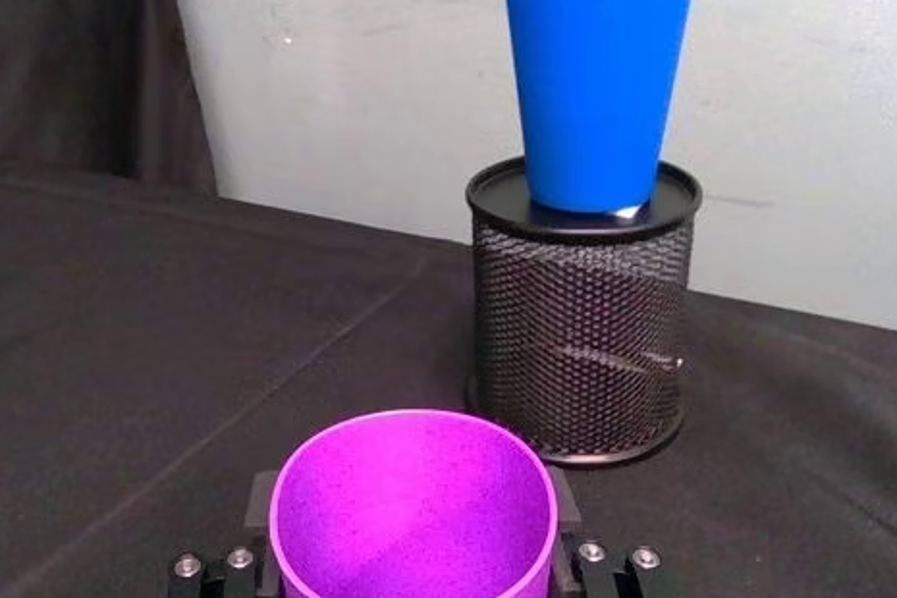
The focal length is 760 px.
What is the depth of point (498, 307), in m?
0.28
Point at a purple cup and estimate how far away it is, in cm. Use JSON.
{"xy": [413, 517], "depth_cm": 16.3}
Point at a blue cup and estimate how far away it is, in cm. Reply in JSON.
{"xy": [597, 22], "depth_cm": 23.1}
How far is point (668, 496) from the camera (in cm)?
26.5
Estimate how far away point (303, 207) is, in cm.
96.6
